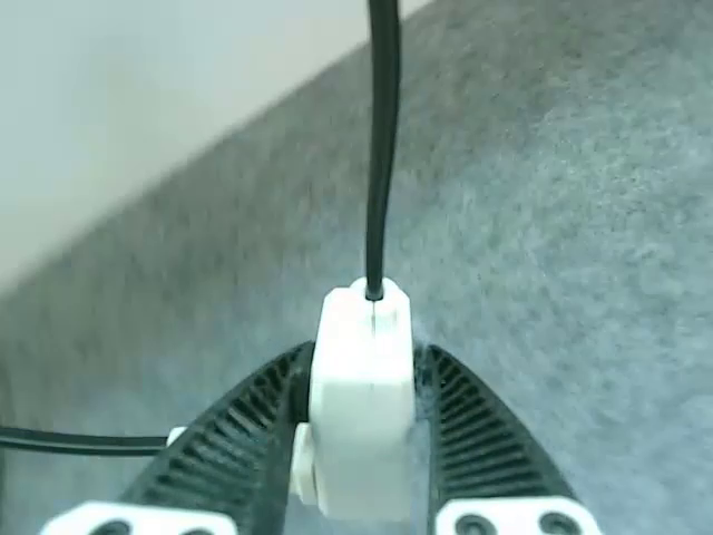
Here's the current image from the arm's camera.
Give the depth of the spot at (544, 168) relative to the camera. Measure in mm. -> About 227 millimetres from the camera.
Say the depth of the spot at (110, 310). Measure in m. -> Estimated at 0.289 metres.
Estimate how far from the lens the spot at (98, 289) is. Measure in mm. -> The depth is 298 millimetres.
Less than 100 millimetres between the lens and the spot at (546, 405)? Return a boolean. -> false
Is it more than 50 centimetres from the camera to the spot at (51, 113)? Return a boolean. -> false
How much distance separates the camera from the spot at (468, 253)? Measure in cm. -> The camera is 22.5 centimetres from the spot at (468, 253).
